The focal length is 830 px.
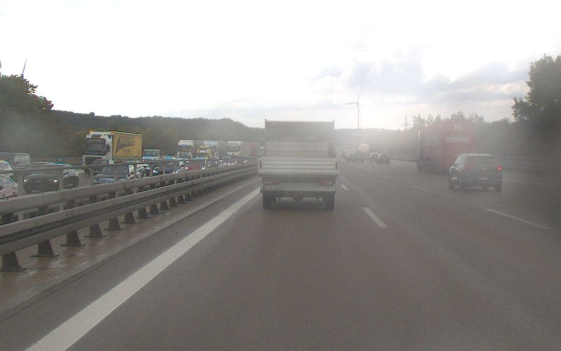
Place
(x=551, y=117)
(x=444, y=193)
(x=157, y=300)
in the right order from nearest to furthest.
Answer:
(x=157, y=300)
(x=444, y=193)
(x=551, y=117)

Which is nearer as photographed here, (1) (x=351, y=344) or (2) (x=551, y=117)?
(1) (x=351, y=344)

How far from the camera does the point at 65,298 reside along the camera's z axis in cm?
884

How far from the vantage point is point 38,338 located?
23.0 feet

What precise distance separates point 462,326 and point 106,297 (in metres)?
3.76

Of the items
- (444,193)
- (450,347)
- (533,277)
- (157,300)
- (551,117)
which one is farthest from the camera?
(551,117)

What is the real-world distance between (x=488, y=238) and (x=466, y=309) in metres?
7.25

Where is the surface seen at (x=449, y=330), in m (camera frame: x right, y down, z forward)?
(1.50, 1.31, 7.36)

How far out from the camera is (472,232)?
16383 millimetres

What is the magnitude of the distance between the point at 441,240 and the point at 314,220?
16.7 feet

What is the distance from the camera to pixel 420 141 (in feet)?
199

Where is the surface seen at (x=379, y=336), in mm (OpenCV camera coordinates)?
(838, 1306, 7070)

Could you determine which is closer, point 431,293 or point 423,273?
point 431,293

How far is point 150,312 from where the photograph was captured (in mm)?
8210

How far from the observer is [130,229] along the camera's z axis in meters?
15.8

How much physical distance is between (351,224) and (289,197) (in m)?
2.70

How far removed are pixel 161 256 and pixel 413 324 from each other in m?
5.62

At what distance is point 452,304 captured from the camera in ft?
27.9

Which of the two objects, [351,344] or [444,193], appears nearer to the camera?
[351,344]

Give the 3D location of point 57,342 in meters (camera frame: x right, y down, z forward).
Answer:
(-1.79, 1.28, 6.88)

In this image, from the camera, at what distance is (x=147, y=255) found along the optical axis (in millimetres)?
12674

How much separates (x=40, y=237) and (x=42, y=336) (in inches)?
128

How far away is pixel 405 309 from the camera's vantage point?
8.29 meters
